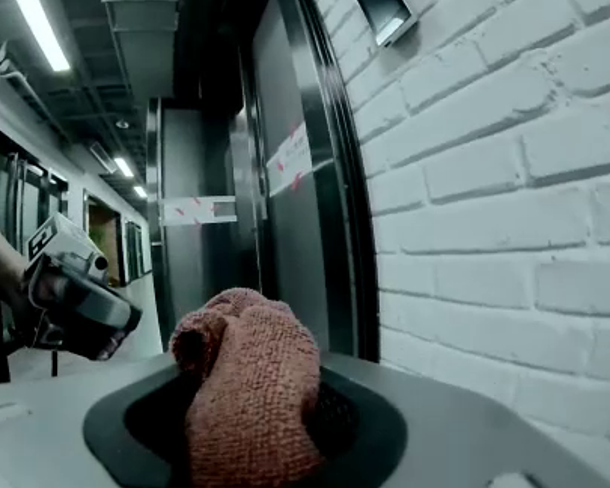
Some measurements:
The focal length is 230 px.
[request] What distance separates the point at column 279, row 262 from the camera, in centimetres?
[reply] 123
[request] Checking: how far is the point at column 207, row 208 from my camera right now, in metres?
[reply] 1.89
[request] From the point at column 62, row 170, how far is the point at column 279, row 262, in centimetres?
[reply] 452
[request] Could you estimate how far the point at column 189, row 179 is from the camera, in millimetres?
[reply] 1809
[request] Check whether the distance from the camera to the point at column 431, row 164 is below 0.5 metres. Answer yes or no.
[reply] Yes
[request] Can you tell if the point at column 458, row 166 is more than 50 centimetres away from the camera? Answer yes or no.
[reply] No
